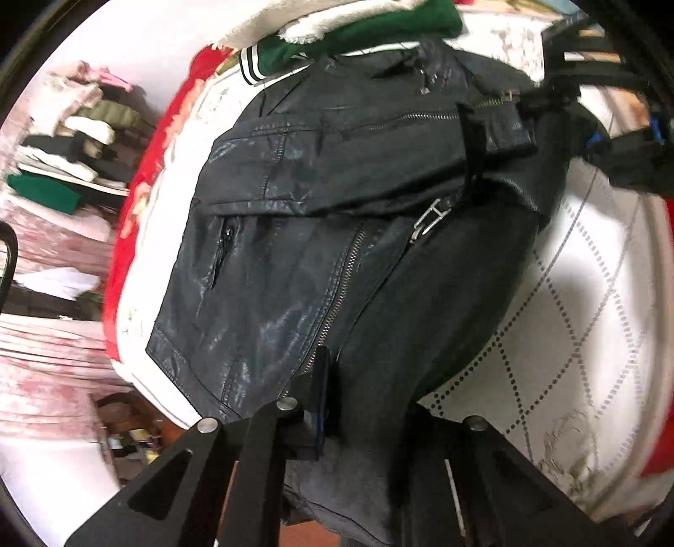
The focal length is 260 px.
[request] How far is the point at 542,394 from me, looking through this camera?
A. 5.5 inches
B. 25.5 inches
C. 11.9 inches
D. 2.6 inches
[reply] A. 5.5 inches
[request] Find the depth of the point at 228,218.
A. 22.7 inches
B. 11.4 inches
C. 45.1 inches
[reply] B. 11.4 inches
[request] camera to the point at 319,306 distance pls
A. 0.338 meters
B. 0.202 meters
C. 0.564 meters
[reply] B. 0.202 meters
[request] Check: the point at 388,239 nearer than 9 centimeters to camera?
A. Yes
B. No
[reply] B. No
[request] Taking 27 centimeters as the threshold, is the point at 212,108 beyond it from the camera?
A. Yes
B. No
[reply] A. Yes
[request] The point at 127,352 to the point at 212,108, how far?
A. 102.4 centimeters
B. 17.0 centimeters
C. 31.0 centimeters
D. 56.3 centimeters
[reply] D. 56.3 centimeters
